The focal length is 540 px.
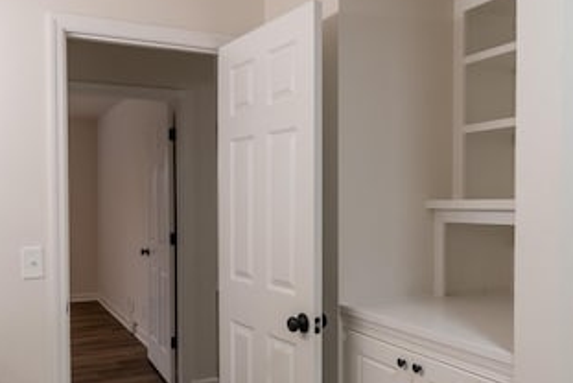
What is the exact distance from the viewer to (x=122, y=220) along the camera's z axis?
222 inches

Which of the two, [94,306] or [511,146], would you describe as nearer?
[511,146]

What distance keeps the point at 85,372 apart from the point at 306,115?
3.21 metres

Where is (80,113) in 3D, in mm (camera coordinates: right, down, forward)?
(-2535, -947, 6477)

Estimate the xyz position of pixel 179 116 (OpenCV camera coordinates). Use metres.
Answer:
(-0.77, -0.52, 3.80)

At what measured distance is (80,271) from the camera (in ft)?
22.3

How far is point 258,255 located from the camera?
216 centimetres

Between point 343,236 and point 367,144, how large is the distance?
371mm

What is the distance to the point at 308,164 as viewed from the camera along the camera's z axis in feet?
6.22

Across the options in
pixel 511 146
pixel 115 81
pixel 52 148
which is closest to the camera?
pixel 52 148

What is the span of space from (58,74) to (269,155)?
0.91 meters

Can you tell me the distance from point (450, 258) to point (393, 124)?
2.02 feet

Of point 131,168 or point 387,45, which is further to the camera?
point 131,168

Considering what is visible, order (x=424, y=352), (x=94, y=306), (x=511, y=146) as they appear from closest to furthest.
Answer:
(x=424, y=352) < (x=511, y=146) < (x=94, y=306)

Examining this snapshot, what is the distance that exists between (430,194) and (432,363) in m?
0.82

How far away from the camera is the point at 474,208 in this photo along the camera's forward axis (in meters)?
2.07

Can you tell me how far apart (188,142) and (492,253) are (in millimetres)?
2161

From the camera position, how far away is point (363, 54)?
84.2 inches

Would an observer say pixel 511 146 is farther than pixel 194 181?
No

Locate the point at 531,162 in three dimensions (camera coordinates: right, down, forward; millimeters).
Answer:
(575, -64, 1339)

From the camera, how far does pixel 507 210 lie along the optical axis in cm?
194

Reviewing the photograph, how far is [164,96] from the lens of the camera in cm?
376

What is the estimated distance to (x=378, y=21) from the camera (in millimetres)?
2181
